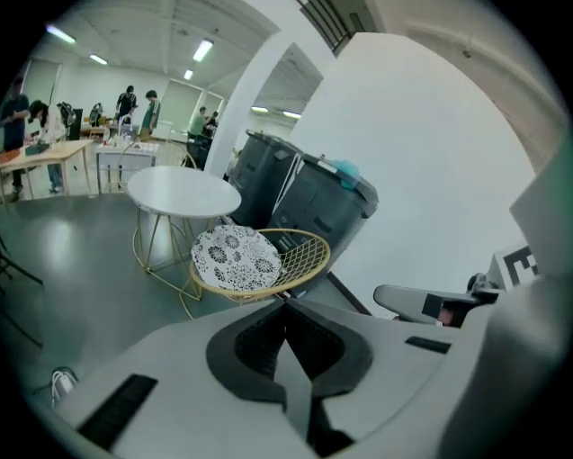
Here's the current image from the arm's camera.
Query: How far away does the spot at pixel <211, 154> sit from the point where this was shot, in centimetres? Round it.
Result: around 144 centimetres
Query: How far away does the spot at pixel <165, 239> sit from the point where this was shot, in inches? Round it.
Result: around 39 inches
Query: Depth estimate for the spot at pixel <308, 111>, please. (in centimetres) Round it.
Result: around 153 centimetres
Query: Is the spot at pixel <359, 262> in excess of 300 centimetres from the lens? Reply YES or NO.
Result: NO
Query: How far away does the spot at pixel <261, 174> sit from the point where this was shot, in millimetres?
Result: around 1150 millimetres
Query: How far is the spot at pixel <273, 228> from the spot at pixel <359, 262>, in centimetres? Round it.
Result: around 104 centimetres
